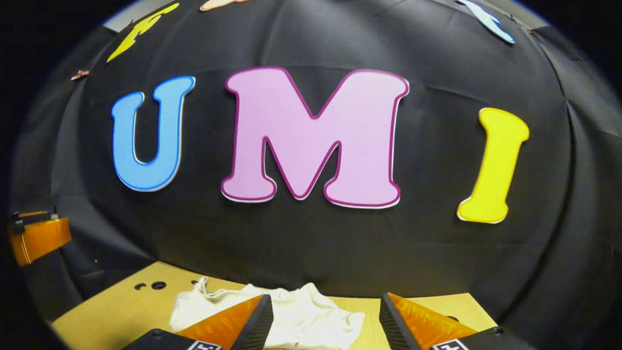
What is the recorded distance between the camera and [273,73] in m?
0.392

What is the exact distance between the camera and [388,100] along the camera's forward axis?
0.380 meters

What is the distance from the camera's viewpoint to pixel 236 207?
17.66 inches

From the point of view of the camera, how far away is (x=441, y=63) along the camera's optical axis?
367 millimetres

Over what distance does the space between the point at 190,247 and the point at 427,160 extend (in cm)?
65.7

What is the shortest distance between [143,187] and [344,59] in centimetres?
60.1

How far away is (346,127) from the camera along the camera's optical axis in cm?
39.4

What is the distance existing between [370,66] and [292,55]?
0.161m

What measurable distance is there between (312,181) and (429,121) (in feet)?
0.915

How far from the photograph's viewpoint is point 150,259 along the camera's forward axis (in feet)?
1.939

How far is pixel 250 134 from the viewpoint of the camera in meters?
0.411

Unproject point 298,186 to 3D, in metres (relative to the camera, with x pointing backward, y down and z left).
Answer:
(-0.417, 0.025, 0.024)

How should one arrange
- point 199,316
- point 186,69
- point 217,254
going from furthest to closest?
point 217,254, point 186,69, point 199,316

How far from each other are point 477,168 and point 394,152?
209 millimetres

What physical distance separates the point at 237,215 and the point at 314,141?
0.812ft

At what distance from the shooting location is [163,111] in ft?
1.393

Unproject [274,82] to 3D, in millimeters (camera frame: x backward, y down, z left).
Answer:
(-395, -213, 75)

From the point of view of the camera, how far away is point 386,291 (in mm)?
480

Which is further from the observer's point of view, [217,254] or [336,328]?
[217,254]

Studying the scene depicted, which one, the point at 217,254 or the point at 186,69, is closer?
the point at 186,69

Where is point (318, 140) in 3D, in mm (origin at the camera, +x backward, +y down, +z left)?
(-401, -75, -13)

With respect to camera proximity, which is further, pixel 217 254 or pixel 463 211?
pixel 217 254

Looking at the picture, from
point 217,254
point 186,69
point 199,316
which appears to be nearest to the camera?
point 199,316
